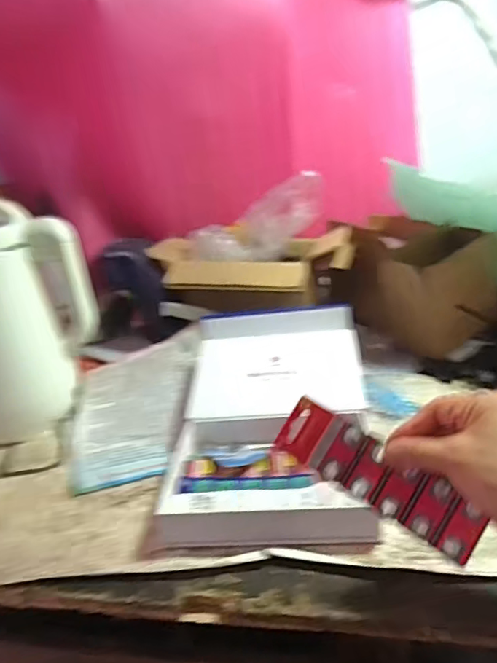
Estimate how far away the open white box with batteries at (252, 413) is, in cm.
59.4
